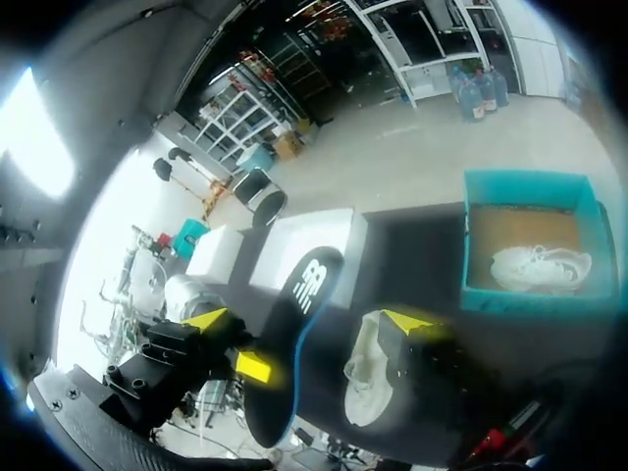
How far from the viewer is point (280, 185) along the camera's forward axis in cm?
300.7

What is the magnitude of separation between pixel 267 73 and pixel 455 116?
105.76 inches

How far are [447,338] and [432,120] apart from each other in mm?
2516

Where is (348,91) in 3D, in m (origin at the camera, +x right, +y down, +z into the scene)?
(0.860, -3.011, 3.488)

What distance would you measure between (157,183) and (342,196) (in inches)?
152.43

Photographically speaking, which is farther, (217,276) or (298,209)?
(298,209)

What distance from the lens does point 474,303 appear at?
299 millimetres

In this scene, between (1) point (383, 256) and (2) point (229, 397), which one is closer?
(1) point (383, 256)

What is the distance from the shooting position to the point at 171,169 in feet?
11.557

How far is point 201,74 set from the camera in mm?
2807

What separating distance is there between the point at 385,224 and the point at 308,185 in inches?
78.63

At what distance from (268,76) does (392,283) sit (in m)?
3.326

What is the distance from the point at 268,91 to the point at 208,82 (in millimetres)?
1854

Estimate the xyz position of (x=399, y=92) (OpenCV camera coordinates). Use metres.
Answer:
(1.353, -2.107, 2.276)

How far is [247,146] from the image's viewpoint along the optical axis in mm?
3812

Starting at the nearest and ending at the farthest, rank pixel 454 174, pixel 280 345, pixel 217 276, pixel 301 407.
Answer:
pixel 280 345
pixel 301 407
pixel 217 276
pixel 454 174

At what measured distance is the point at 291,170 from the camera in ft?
10.018

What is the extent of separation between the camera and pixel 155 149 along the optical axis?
3.376 m

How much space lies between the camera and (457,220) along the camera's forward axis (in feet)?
1.541

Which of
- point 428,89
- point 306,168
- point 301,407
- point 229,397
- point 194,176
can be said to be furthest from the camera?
point 194,176

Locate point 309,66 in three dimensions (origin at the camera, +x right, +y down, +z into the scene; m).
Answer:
(0.048, -3.870, 3.539)

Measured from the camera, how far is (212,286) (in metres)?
1.153

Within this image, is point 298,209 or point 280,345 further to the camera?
point 298,209
